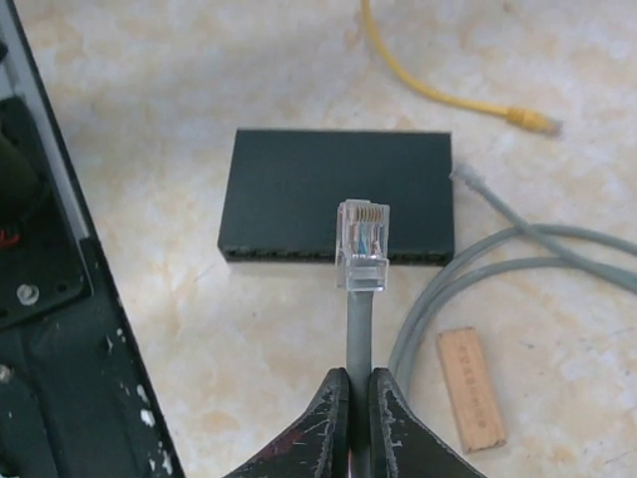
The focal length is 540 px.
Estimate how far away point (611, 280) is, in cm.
37.7
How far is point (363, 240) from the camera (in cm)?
13.3
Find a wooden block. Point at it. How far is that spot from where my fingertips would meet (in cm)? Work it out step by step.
Where the fingertips would meet: pixel (363, 380), depth ≈ 14.9 cm
Wooden block: pixel (475, 407), depth ≈ 32.8 cm
Ahead = object depth - fingertip depth = 32.8 - 14.9 = 17.9 cm
Right of the fingertips ≈ 6.3 cm
Down from the fingertips ≈ 4.1 cm
Straight-line distance = √(ahead² + right² + down²) = √(17.9² + 6.3² + 4.1²) = 19.4 cm
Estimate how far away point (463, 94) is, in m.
0.443
